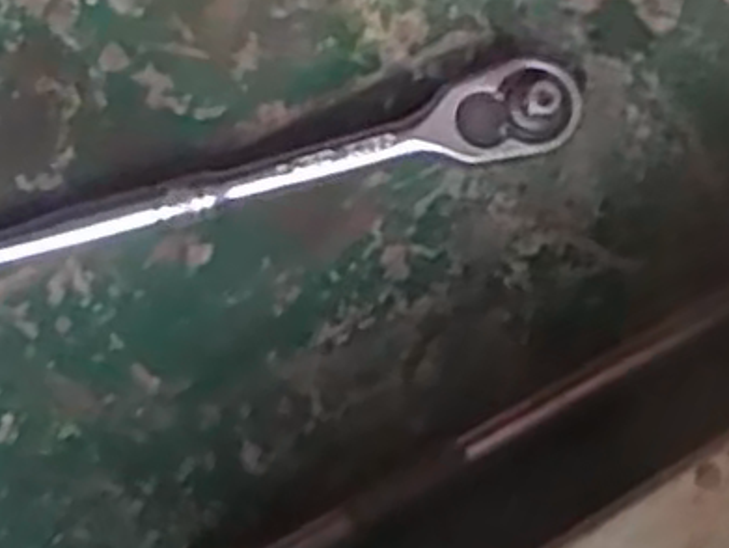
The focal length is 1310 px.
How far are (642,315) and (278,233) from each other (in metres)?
0.111

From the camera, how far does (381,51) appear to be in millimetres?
412

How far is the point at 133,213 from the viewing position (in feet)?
1.239

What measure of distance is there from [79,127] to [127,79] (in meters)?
0.021

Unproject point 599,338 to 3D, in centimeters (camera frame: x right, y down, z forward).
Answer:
(7.0, 1.9, 39.5)

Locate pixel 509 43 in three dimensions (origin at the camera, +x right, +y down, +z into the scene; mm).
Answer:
(46, -73, 415)

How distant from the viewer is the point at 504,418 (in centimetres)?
37.2

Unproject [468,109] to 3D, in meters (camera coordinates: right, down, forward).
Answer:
(0.031, -0.049, 0.389)

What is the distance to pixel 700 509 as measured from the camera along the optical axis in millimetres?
279

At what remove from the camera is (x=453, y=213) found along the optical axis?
0.400 m

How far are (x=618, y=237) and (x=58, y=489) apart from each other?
182 millimetres

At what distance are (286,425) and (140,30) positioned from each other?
5.13 inches

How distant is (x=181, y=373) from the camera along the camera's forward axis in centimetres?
38.3

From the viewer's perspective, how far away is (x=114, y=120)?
0.395 meters

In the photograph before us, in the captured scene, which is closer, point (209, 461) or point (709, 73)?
point (209, 461)

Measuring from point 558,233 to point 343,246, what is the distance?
66 mm

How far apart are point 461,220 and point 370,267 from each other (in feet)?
0.106

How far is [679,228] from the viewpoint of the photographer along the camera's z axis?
0.404 meters

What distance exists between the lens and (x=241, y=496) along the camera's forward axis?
375 millimetres
